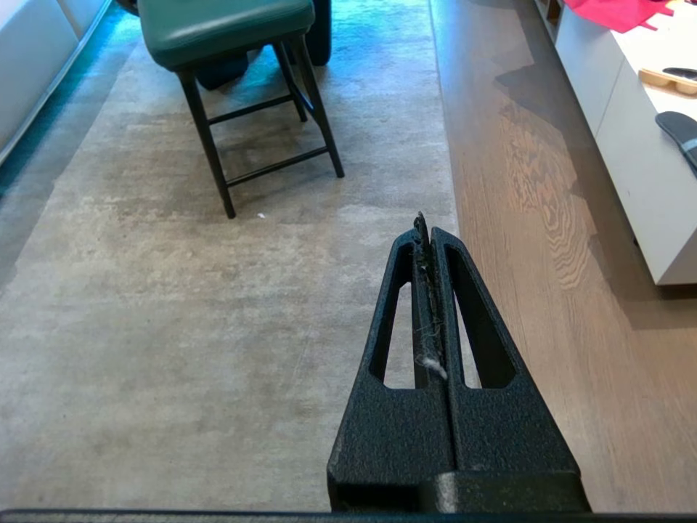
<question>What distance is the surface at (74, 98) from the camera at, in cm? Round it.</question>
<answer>It's about 216 cm away.</answer>
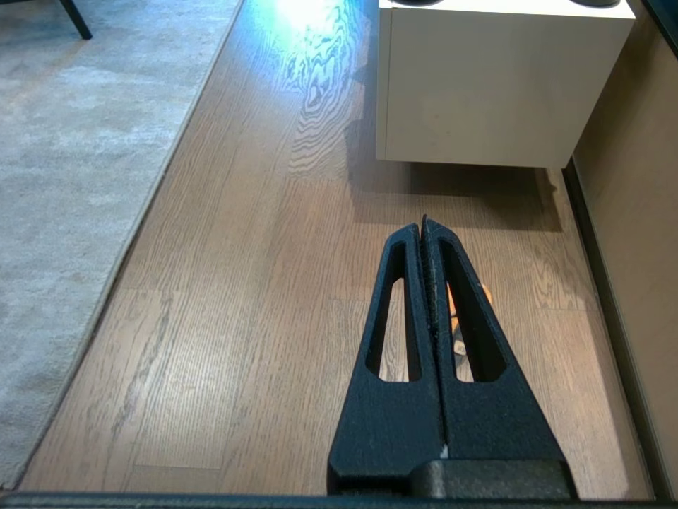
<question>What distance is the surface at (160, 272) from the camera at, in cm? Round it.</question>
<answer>It's about 89 cm away.</answer>
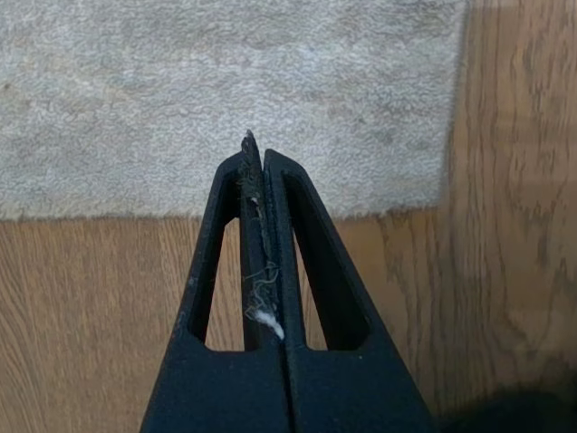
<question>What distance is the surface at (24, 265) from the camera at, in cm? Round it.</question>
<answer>It's about 49 cm away.</answer>
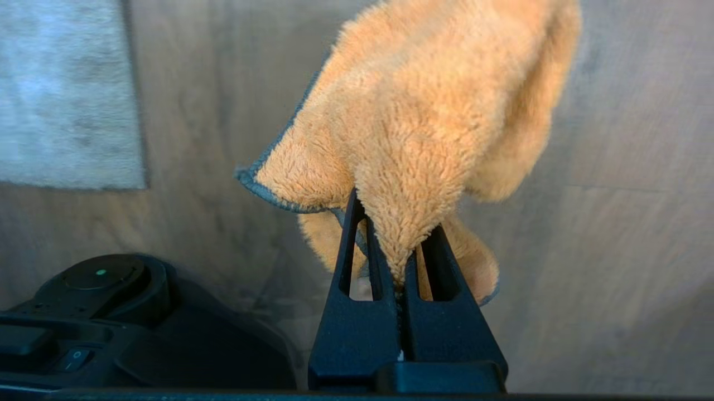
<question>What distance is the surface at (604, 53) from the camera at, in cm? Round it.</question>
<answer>It's about 39 cm away.</answer>
